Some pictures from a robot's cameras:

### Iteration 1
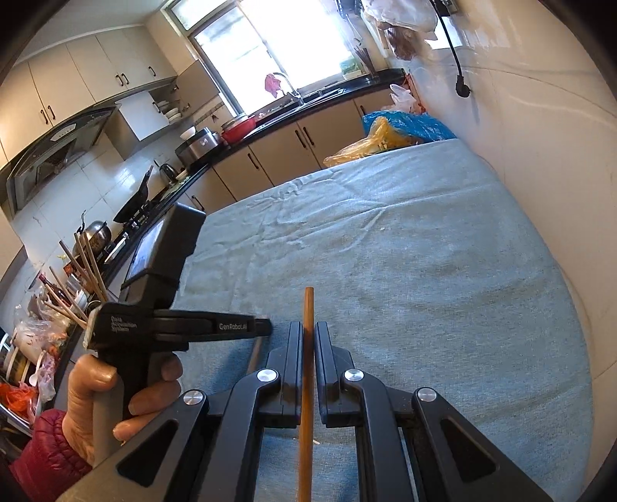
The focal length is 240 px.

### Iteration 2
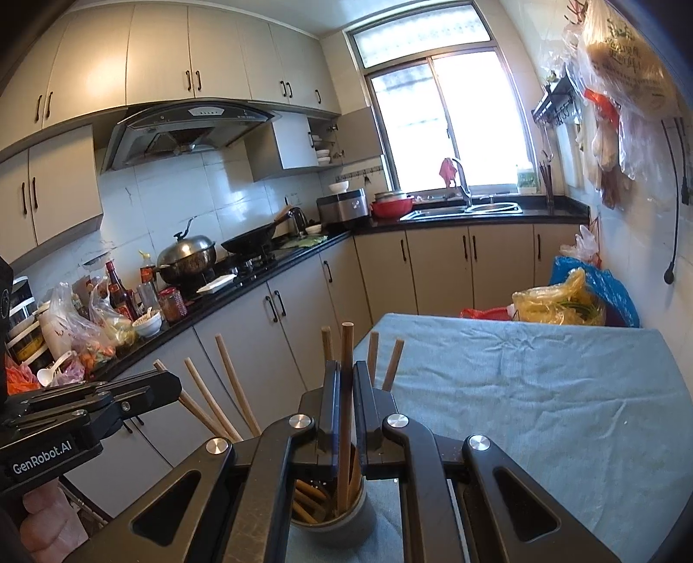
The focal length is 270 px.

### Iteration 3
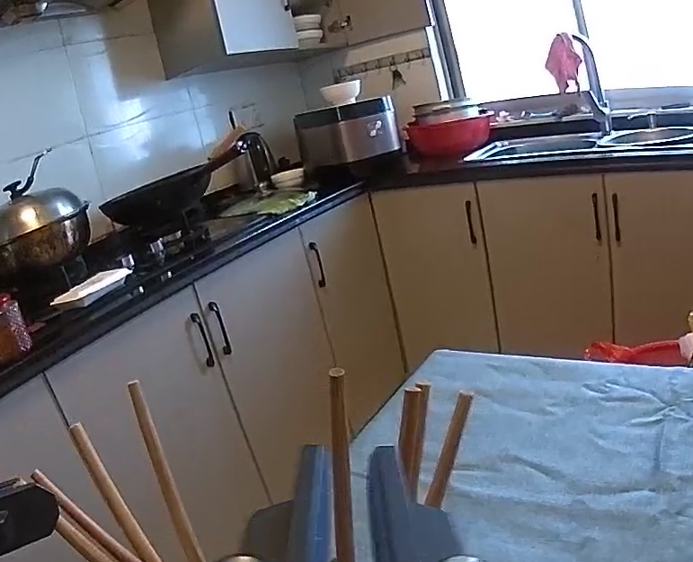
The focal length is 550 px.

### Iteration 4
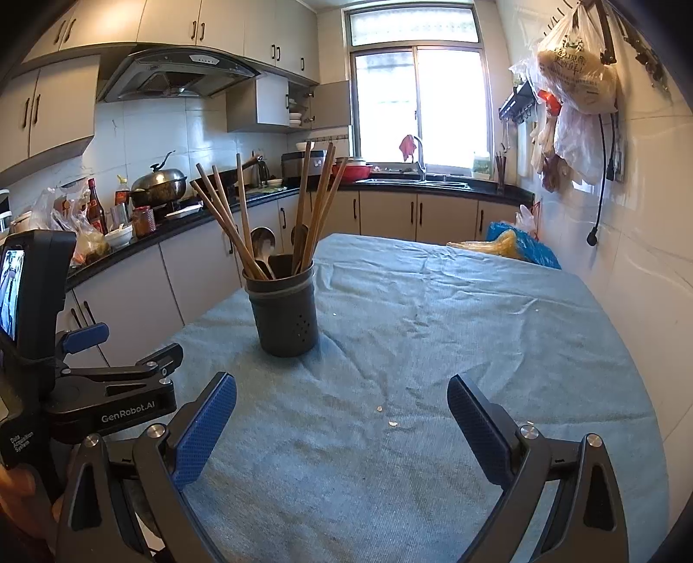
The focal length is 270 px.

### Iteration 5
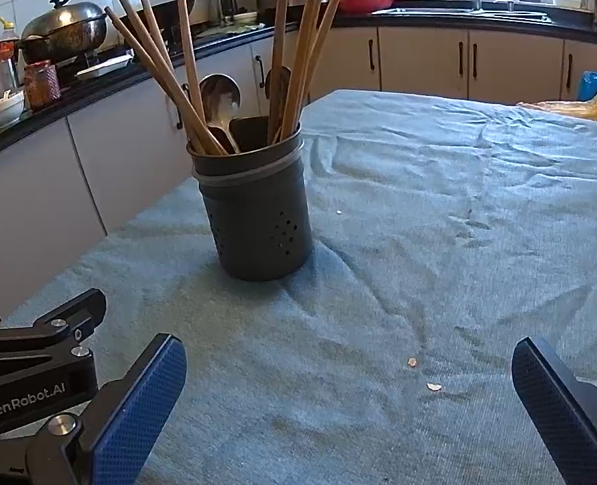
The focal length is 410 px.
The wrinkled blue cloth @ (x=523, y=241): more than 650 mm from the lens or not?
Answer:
No.
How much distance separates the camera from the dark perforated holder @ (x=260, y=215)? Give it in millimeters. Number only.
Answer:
271
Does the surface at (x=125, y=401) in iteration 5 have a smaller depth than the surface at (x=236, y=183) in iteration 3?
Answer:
Yes.
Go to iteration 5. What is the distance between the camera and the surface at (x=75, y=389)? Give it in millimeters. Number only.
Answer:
127
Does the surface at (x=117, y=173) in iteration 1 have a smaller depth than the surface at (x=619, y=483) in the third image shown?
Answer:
No.
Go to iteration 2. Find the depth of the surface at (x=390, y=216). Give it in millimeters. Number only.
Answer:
1729
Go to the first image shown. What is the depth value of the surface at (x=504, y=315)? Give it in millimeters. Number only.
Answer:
142
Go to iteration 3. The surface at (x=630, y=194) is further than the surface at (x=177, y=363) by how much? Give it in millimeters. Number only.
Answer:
186
